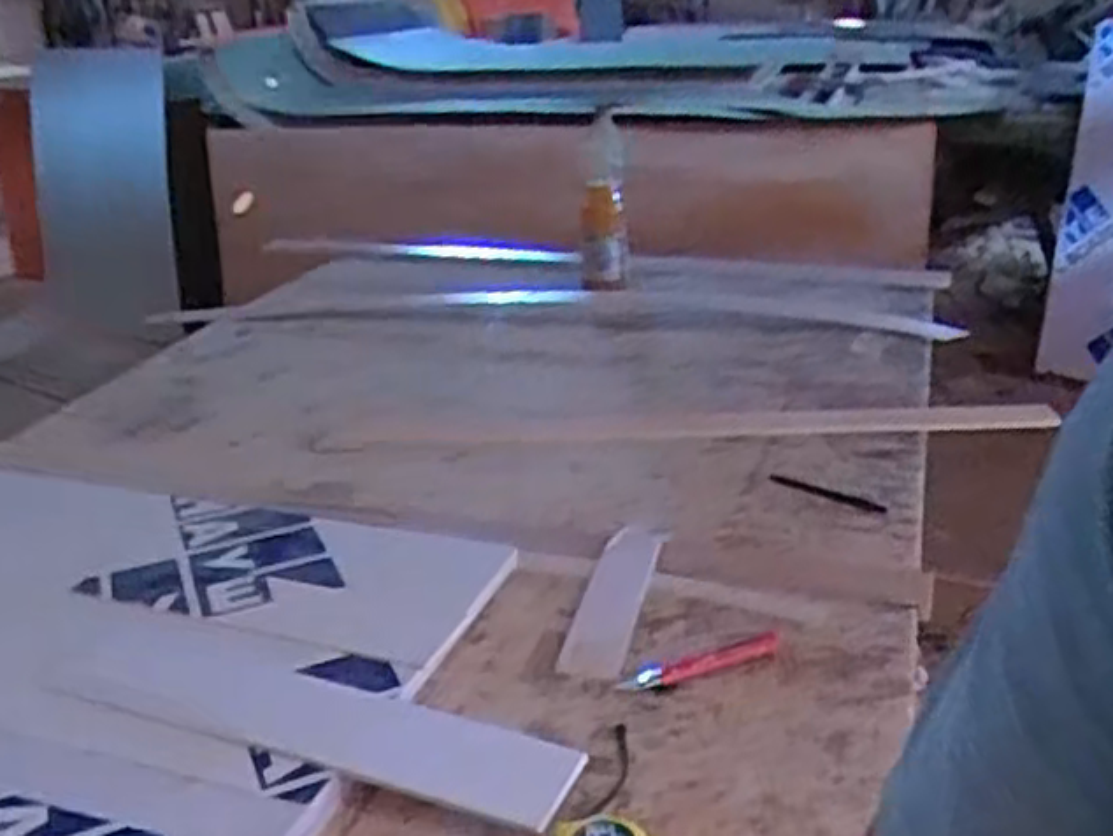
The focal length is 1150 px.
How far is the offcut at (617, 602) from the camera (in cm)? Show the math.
Edge pixels: (636, 527), (584, 679)
True size ≈ 15.7 cm
Size in the image = √((636 − 584)² + (679 − 527)²) = 161 px
Distance = focal length × true size / size in the image = 1150 × 15.7 / 161 = 112.1 cm
